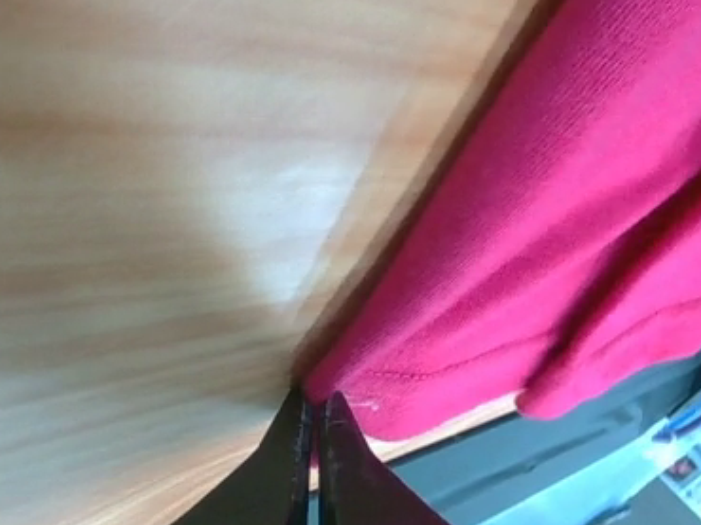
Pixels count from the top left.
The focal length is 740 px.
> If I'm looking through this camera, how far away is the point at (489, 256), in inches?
4.9
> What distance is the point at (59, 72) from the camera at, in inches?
2.6
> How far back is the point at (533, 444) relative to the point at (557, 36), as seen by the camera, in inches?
8.2
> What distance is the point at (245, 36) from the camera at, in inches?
3.0
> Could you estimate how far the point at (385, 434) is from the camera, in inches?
6.3
